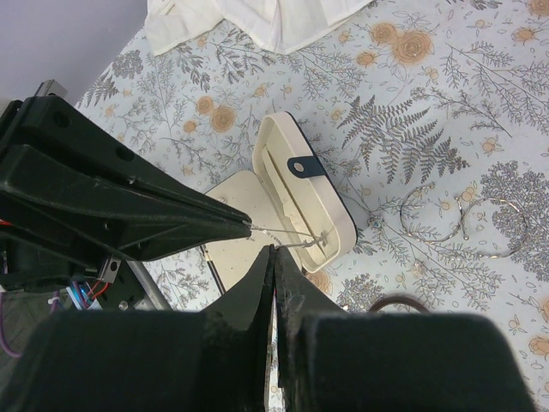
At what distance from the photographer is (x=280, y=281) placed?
0.10m

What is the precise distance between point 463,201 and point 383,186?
0.09 metres

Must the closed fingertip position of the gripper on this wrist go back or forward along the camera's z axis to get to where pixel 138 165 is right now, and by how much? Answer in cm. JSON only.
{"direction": "forward", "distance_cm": 3.2}

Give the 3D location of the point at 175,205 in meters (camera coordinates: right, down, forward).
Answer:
(-0.056, -0.002, 0.183)

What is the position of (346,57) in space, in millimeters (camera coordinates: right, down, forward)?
(90, -199, 437)

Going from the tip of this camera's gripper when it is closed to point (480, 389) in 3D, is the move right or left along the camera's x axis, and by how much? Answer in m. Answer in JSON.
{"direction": "right", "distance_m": 0.019}

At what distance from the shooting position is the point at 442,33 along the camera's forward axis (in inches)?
15.81

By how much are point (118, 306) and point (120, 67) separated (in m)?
0.39

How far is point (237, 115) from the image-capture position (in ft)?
1.57

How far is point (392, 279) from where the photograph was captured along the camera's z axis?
1.259 feet

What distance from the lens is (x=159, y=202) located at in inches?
7.07

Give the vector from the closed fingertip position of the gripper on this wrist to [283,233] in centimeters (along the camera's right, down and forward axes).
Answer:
(0.8, 0.9, 24.7)

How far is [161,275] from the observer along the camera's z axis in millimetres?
483

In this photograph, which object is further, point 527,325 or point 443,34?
point 443,34

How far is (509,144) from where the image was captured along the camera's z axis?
0.36m

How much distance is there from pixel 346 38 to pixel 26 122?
1.314ft

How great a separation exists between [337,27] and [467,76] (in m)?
0.18

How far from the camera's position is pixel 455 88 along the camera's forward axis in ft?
1.28

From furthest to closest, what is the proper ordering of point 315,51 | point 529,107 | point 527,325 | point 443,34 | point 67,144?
point 315,51
point 443,34
point 529,107
point 527,325
point 67,144

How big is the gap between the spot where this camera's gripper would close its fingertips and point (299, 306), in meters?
0.07

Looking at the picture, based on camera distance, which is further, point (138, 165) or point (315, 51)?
point (315, 51)

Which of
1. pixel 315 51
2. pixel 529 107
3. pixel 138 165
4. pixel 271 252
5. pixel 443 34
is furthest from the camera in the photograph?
pixel 315 51

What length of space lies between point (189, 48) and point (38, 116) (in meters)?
0.42

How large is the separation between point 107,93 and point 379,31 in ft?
1.45

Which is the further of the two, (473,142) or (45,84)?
(473,142)

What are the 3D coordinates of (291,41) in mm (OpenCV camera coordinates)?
(19, -232, 461)

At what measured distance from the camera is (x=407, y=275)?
14.92 inches
